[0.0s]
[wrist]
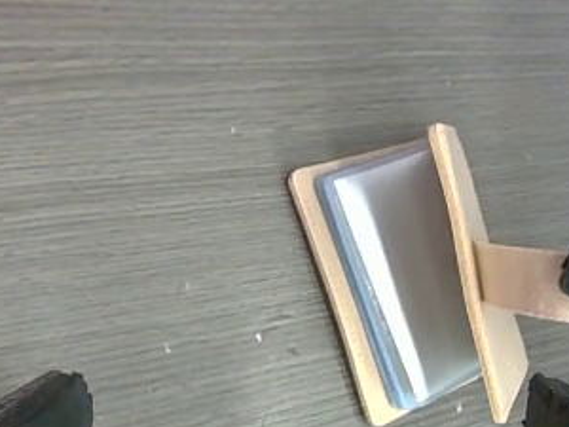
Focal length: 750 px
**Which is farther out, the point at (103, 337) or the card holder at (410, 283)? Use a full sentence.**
For the point at (103, 337) versus the card holder at (410, 283), the deeper object is the card holder at (410, 283).

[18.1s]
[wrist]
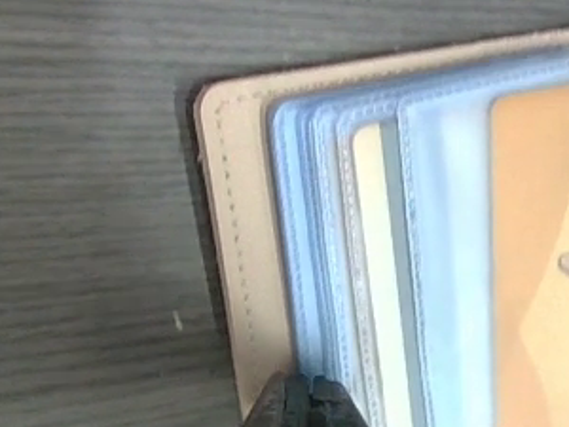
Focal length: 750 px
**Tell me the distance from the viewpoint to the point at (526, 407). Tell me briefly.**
The point at (526, 407) sits 6.3 inches from the camera.

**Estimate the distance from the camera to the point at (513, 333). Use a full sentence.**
The camera is separated from the point at (513, 333) by 6.1 inches.

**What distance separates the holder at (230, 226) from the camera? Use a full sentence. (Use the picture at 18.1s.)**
In camera coordinates, the holder at (230, 226) has a depth of 5.5 inches.

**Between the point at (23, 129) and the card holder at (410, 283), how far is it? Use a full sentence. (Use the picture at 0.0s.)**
Between the card holder at (410, 283) and the point at (23, 129), the distance is 6.0 inches.

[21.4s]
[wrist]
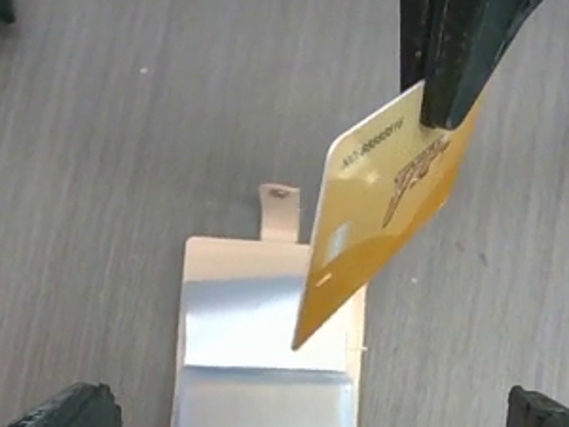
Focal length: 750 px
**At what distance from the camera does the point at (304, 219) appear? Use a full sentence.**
The range from the camera to the point at (304, 219) is 17.2 inches.

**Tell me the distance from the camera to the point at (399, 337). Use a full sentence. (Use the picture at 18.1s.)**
The point at (399, 337) lies at roughly 5.7 inches from the camera.

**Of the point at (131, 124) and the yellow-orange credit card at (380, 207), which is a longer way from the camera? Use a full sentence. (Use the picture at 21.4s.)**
Ranking the point at (131, 124) and the yellow-orange credit card at (380, 207) by depth, the farther comes out as the point at (131, 124).

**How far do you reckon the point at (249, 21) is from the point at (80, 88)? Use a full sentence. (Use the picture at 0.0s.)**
The real-world distance between the point at (249, 21) and the point at (80, 88) is approximately 2.8 inches.

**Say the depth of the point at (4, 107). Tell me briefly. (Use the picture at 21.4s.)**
The point at (4, 107) is at a depth of 18.1 inches.

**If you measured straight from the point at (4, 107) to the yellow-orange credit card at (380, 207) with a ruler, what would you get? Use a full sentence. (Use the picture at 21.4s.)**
The real-world distance between the point at (4, 107) and the yellow-orange credit card at (380, 207) is approximately 13.8 inches.

